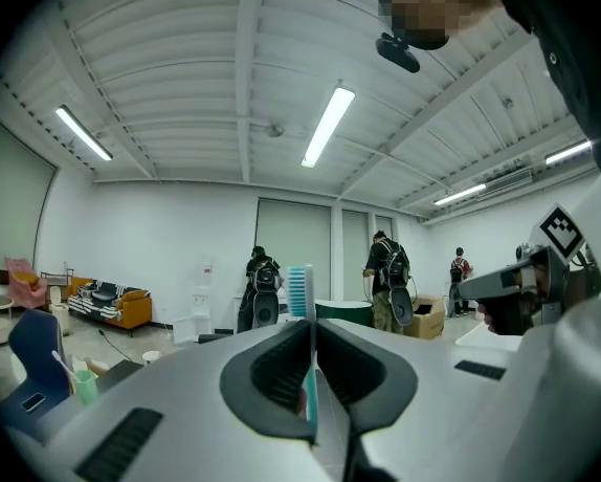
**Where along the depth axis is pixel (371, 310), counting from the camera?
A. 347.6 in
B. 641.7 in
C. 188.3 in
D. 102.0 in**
D

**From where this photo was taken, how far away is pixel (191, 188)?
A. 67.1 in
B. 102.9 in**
B

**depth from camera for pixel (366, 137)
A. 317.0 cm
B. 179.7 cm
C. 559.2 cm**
B

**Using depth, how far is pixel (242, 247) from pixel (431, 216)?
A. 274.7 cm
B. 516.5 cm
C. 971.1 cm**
B

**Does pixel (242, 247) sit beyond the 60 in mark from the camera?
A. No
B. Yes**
B

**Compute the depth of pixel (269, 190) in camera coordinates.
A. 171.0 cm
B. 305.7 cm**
B

